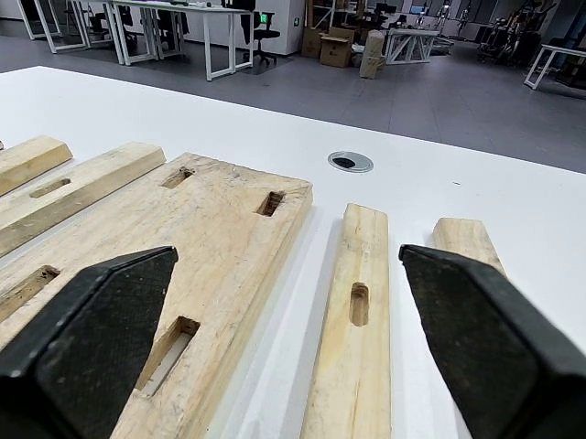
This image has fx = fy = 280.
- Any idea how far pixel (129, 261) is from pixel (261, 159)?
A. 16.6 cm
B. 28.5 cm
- B. 28.5 cm
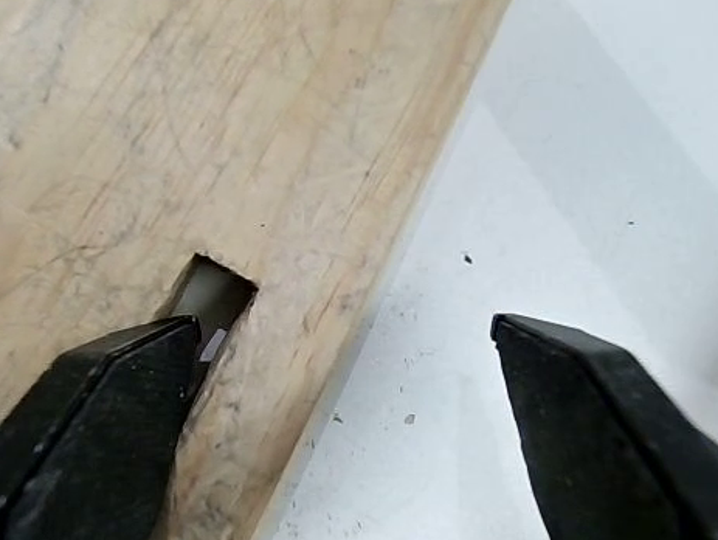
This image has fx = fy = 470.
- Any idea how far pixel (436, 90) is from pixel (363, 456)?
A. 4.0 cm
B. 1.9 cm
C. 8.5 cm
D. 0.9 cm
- C. 8.5 cm
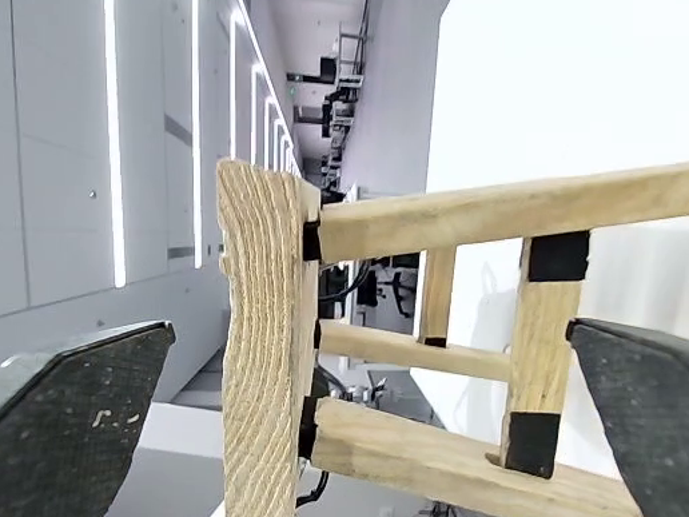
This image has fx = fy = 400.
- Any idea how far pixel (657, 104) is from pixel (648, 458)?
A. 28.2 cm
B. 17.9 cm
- A. 28.2 cm
